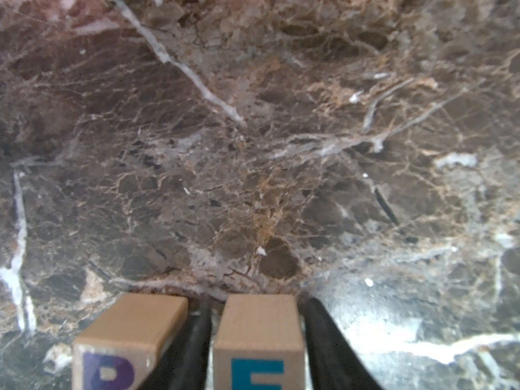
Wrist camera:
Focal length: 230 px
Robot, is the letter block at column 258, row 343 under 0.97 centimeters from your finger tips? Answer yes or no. No.
